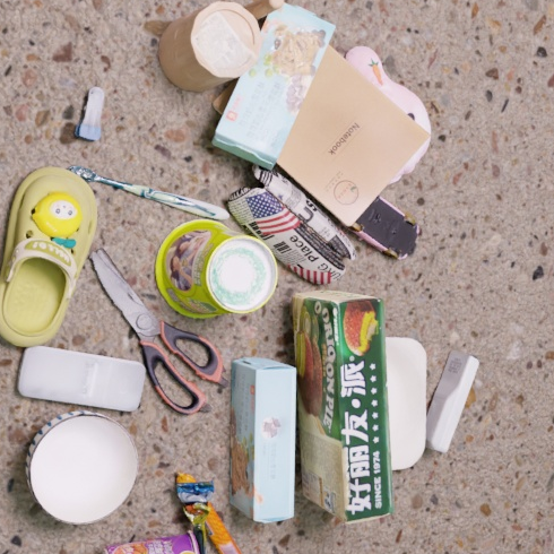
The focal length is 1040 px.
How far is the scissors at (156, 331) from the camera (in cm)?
115.0
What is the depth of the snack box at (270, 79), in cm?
113.9
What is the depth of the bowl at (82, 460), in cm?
109.8
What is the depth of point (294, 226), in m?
1.141
